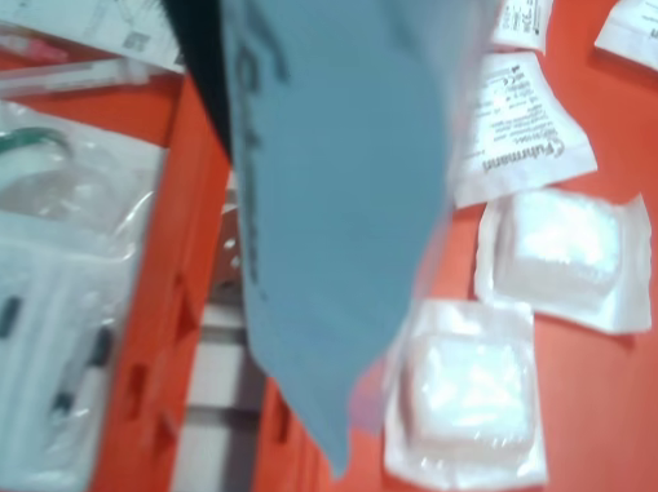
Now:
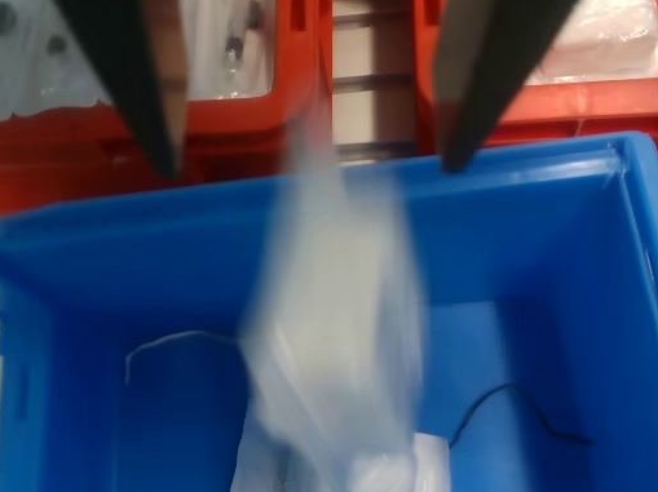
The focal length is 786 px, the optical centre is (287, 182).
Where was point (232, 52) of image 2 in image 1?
[59, 411]
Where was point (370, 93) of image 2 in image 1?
[225, 434]
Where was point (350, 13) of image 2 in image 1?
[223, 323]
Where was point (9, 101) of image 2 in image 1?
out of view
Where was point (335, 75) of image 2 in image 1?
[192, 403]
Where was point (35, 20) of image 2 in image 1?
out of view
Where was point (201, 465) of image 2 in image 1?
out of view
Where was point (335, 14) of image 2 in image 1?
[206, 323]
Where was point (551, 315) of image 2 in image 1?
out of view
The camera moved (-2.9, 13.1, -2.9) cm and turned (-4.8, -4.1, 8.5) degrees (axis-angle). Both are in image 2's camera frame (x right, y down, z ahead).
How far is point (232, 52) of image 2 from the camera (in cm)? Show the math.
In image 1: (59, 411)
Lens distortion: small
Corrected for the turn = (59, 411) rotated by (4.8, 4.1, -8.5) degrees = (153, 364)
Parallax in y = 364 - 52 = 312 px
Pixels from centre = 364 - 182 = 182 px
Depth = (focal length × move down - pixels from centre × move ahead) / parallax = (786 × 13.1 - 182 × (-2.9)) / 312 = (10296.6 - (-527.8)) / 312 = 10824.4 / 312 = 34.7 cm
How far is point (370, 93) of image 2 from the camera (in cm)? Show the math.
In image 1: (225, 434)
Lens distortion: small
Corrected for the turn = (225, 434) rotated by (4.8, 4.1, -8.5) degrees = (314, 365)
Parallax in y = 365 - 93 = 272 px
Pixels from centre = 365 - 182 = 183 px
Depth = (focal length × move down - pixels from centre × move ahead) / parallax = (786 × 13.1 - 183 × (-2.9)) / 272 = (10296.6 - (-530.7)) / 272 = 10827.3 / 272 = 39.8 cm
